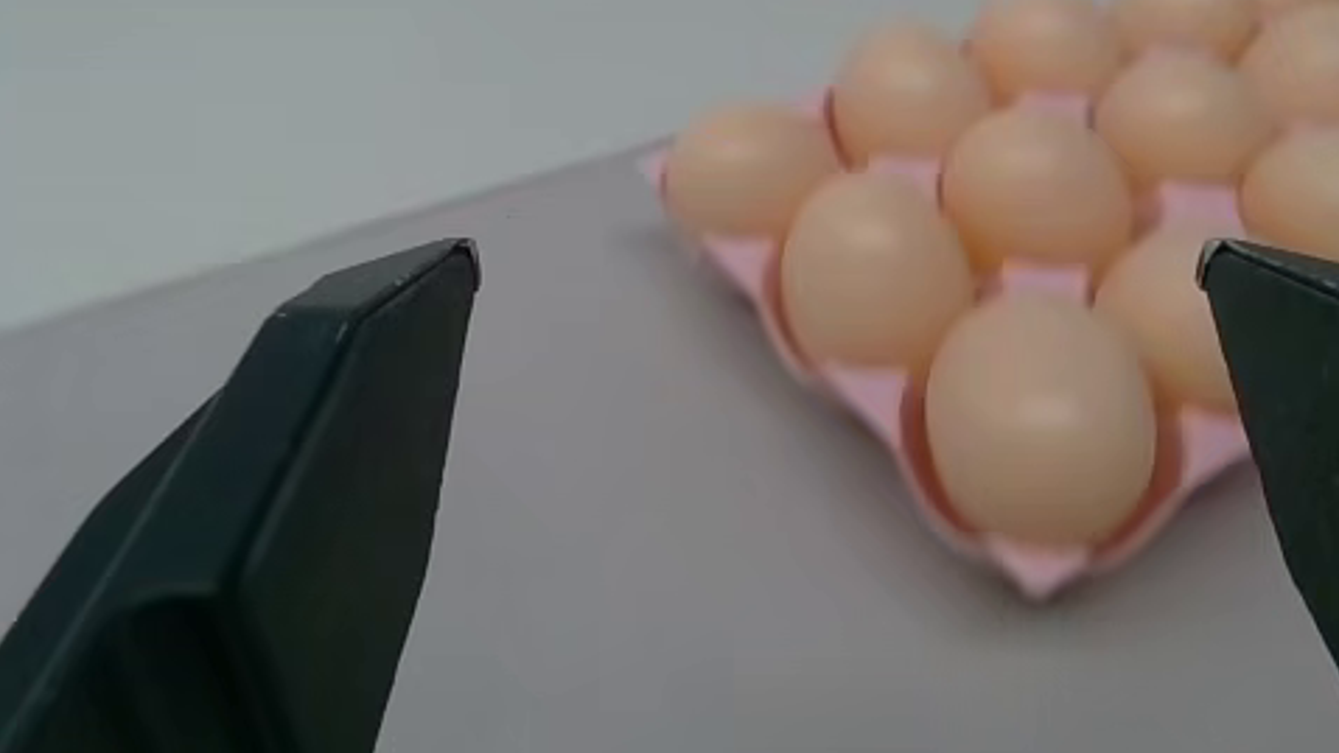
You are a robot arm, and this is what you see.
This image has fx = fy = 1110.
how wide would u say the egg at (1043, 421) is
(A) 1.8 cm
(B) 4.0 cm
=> B
